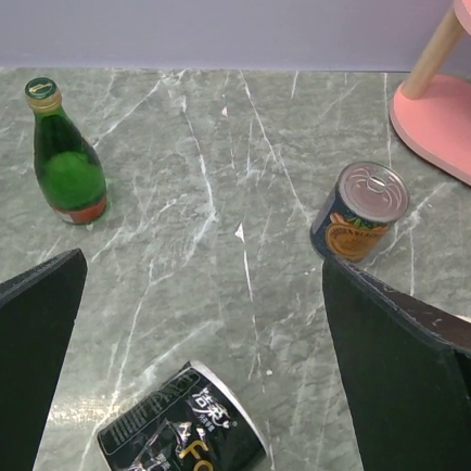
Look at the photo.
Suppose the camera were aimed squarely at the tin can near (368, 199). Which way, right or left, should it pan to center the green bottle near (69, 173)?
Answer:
left
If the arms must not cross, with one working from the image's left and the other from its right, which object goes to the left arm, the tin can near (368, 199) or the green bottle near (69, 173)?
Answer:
the green bottle
